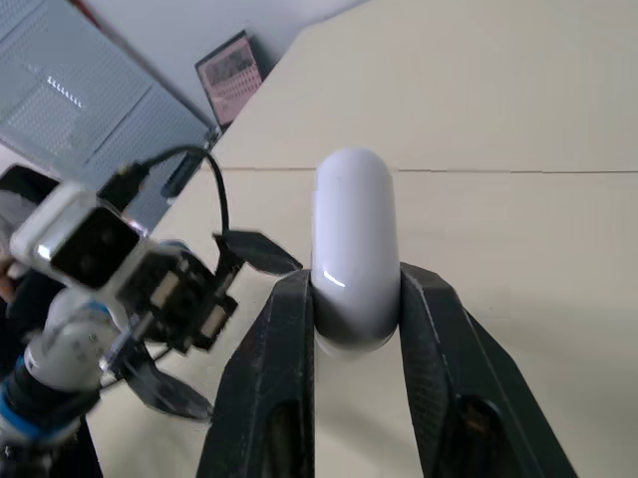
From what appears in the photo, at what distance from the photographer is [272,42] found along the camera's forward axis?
3.275 feet

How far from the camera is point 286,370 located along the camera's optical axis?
0.062 m

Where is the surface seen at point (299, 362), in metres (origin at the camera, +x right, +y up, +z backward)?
(-0.003, -0.020, -0.063)

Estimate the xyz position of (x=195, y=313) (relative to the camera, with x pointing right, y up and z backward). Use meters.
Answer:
(-0.074, -0.043, -0.231)

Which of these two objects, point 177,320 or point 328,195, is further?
point 177,320

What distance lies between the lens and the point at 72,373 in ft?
0.927

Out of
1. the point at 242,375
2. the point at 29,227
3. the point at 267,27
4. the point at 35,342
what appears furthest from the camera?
the point at 267,27

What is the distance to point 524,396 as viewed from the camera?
6.1 cm

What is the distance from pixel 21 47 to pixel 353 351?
153.8 centimetres

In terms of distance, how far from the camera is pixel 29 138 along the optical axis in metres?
1.213

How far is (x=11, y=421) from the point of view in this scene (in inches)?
11.09

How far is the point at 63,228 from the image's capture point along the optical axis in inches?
7.48

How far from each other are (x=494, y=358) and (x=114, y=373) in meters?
0.205

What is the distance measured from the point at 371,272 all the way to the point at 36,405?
318 millimetres

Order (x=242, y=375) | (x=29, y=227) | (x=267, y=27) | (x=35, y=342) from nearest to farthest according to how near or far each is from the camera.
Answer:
(x=242, y=375) → (x=29, y=227) → (x=35, y=342) → (x=267, y=27)

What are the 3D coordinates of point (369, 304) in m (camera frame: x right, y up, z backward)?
(0.010, -0.014, -0.083)

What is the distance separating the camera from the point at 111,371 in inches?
8.06

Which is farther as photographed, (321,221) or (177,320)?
(177,320)

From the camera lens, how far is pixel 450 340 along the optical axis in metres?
0.066

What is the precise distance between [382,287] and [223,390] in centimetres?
3.9

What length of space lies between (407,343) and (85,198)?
0.186 meters

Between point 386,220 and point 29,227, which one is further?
point 29,227

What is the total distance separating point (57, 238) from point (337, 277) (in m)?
0.169
